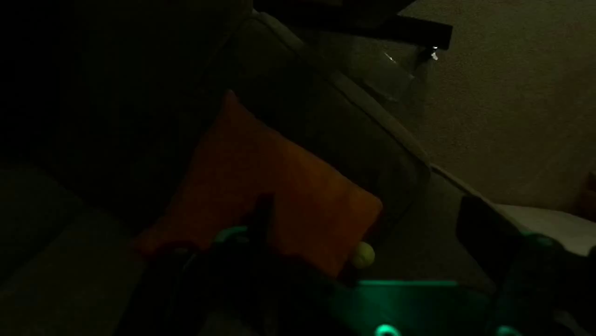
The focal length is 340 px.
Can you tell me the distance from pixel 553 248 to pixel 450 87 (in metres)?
1.216

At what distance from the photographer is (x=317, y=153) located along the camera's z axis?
78.2 centimetres

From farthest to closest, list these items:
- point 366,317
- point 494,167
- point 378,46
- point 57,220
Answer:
point 494,167, point 378,46, point 57,220, point 366,317

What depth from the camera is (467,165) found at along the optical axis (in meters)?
1.265

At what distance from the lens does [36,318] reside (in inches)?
21.64

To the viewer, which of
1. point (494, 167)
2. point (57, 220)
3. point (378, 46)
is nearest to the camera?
point (57, 220)

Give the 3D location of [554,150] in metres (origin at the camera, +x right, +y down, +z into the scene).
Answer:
(0.950, -0.071, 1.276)

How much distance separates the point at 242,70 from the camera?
75.5 centimetres

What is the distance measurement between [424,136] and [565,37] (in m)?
0.581

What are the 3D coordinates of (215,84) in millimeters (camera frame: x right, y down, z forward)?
(-187, -189, 759)

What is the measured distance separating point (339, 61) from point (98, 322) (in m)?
0.969

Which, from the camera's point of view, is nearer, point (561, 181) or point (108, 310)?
point (108, 310)

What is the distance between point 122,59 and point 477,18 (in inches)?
43.43

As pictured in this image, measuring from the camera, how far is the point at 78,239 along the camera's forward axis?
0.676m

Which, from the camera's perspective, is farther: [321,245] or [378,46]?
[378,46]

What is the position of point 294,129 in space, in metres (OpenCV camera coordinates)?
(-0.012, -0.090, 0.775)

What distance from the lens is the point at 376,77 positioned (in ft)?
3.850

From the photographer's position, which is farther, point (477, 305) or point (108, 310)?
point (108, 310)

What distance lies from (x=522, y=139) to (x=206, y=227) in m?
1.180

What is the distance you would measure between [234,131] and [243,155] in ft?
0.165

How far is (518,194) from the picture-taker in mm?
1304

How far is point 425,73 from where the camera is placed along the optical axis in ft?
3.882

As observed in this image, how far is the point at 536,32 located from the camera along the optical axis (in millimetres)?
1176
